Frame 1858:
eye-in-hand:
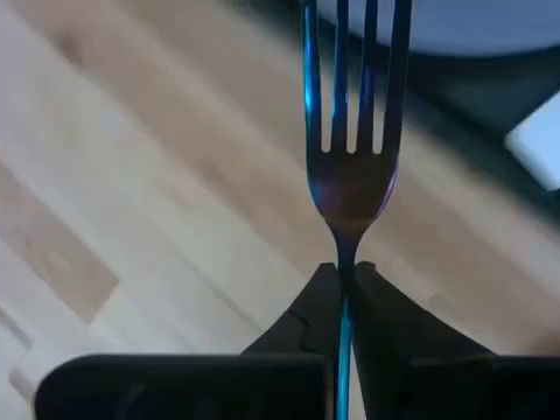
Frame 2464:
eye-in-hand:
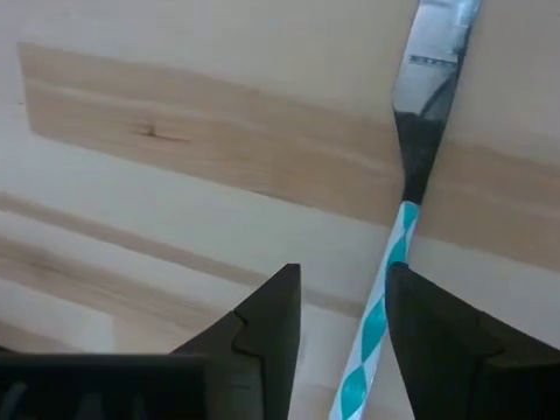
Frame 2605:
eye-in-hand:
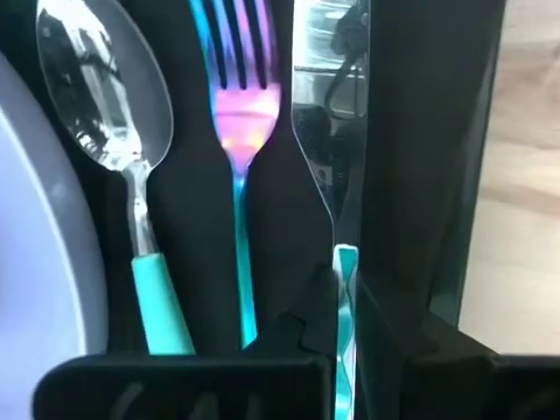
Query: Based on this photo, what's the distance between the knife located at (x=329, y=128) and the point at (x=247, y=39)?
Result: 3.7 cm
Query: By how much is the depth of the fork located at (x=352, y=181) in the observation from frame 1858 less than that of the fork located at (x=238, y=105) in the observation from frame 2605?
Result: 2.5 cm
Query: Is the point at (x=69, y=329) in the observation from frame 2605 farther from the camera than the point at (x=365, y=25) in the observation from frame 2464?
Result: yes
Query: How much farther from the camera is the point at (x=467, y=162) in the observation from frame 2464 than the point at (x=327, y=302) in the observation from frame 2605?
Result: 4.8 cm
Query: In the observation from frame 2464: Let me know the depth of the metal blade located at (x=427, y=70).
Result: 11.9 cm
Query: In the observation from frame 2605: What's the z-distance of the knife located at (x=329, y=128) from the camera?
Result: 11.9 cm
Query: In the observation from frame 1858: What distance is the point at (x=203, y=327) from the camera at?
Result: 24.3 cm
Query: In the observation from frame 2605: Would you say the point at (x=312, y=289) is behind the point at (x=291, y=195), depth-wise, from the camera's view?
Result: no
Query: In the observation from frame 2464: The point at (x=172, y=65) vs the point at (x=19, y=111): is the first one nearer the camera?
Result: yes
